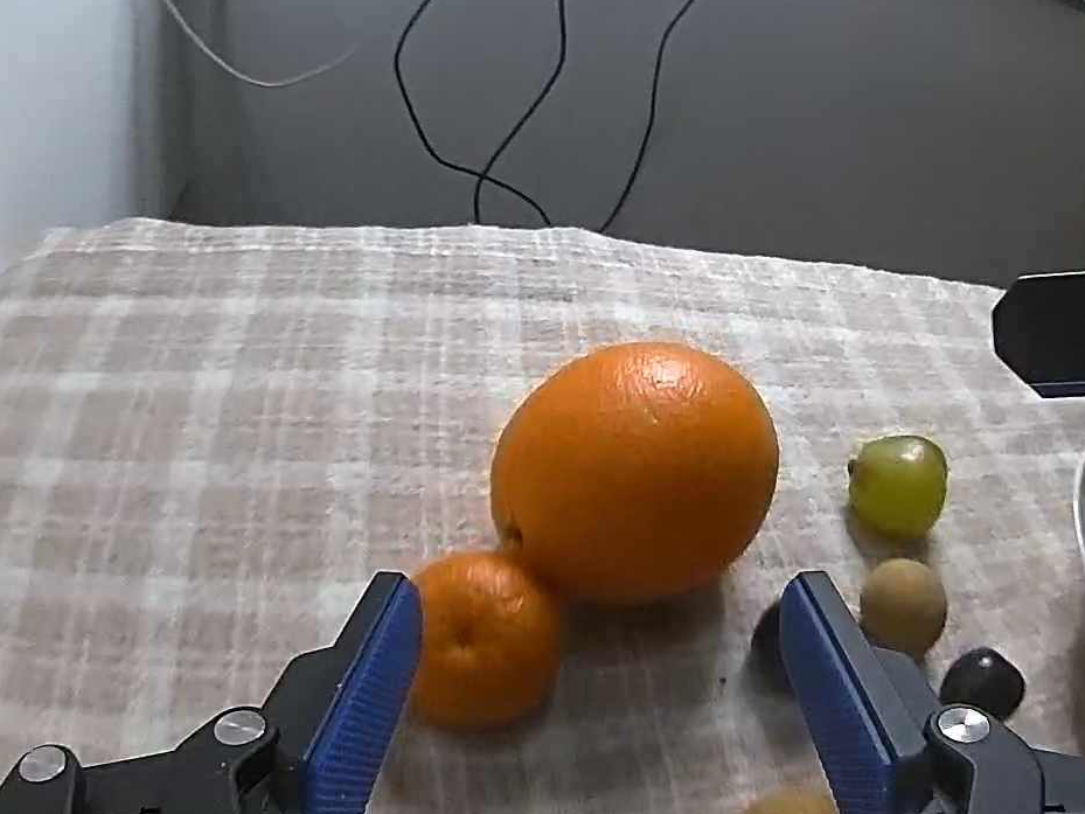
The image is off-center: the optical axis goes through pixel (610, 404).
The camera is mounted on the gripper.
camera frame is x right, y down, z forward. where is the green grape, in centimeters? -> (9.1, 2.5, 20.9)
